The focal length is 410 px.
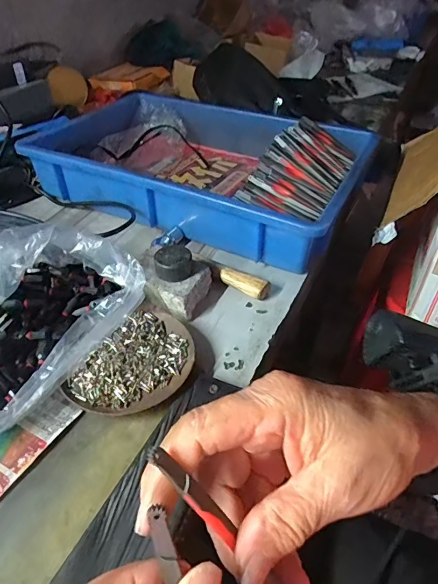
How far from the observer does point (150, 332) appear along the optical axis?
37.5 centimetres

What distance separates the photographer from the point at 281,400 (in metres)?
0.169

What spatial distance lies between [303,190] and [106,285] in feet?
0.903

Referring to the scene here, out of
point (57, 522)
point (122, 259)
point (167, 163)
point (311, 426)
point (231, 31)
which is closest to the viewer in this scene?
point (311, 426)

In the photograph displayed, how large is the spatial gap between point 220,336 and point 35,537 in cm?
21.4

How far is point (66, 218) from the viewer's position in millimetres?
559

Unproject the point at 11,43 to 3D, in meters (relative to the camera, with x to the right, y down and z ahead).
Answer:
(-0.362, -0.433, 0.709)

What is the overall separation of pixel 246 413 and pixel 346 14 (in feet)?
5.308

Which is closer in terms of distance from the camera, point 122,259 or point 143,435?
point 143,435

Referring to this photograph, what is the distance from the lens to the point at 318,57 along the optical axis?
83.2cm

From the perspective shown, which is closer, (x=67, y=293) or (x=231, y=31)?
(x=67, y=293)

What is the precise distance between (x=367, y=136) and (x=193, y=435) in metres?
0.562

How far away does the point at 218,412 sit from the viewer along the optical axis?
0.166m

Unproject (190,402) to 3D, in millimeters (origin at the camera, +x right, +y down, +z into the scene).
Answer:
(-23, 88, 323)

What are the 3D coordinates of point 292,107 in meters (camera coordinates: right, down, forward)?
(0.138, -0.346, 0.760)

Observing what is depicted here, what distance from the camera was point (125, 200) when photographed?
0.520 m

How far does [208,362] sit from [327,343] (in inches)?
35.62

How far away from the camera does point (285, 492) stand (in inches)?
6.55

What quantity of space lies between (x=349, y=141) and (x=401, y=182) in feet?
0.343

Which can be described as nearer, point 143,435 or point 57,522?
point 57,522

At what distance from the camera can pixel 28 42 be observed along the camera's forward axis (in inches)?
29.17

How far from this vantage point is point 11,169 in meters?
0.605

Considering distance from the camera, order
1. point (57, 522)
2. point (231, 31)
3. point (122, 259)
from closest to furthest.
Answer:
1. point (57, 522)
2. point (122, 259)
3. point (231, 31)
